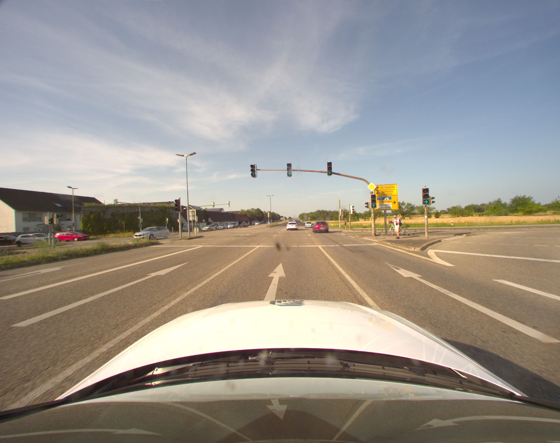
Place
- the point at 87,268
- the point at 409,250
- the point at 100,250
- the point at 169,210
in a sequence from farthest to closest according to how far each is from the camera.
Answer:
the point at 169,210, the point at 100,250, the point at 409,250, the point at 87,268

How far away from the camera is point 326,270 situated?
6.60 m

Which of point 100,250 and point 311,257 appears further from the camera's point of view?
point 100,250

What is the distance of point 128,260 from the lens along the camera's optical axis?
8.57 metres

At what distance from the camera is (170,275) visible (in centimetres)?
609

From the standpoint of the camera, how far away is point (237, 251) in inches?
451

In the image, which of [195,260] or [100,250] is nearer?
[195,260]

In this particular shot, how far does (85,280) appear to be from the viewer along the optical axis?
5.67m

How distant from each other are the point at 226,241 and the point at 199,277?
11.0 metres

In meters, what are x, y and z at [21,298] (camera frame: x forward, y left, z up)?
(4.33, 5.41, -1.58)

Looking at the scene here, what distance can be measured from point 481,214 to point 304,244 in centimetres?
7997

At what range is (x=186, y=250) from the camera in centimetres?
1168

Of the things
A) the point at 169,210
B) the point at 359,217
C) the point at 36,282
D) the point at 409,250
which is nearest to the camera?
the point at 36,282

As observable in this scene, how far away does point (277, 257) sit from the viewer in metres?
9.28

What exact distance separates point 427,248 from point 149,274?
12381 mm

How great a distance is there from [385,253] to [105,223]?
53374 mm

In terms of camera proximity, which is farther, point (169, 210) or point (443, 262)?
point (169, 210)

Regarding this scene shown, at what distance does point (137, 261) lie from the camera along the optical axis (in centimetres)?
854

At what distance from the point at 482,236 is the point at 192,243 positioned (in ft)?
75.2

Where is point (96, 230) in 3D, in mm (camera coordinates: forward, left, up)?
(42365, 37863, -1999)

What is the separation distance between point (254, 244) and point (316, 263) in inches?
295

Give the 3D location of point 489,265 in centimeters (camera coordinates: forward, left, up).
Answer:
(686, -673, -147)

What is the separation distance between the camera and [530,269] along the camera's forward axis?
643cm
